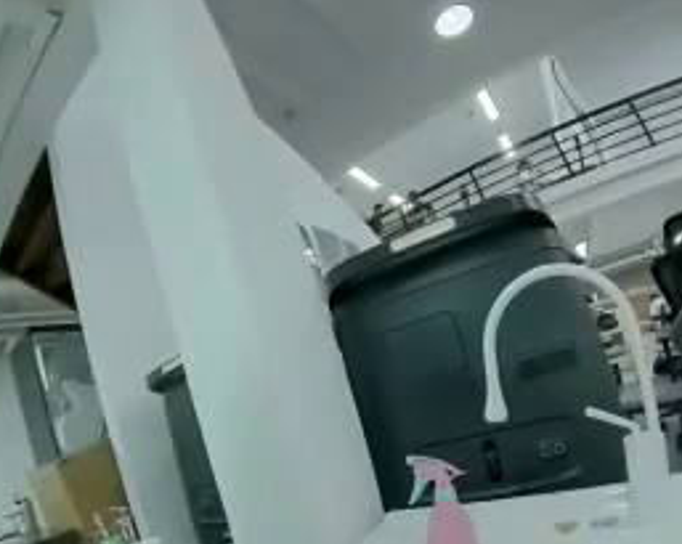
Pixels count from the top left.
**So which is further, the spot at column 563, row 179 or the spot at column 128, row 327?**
the spot at column 563, row 179

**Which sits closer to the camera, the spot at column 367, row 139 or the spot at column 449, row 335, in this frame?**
the spot at column 449, row 335

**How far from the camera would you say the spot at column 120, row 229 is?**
1.44 meters

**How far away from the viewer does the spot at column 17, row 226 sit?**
2.25 meters

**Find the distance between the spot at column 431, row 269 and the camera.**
0.86 meters

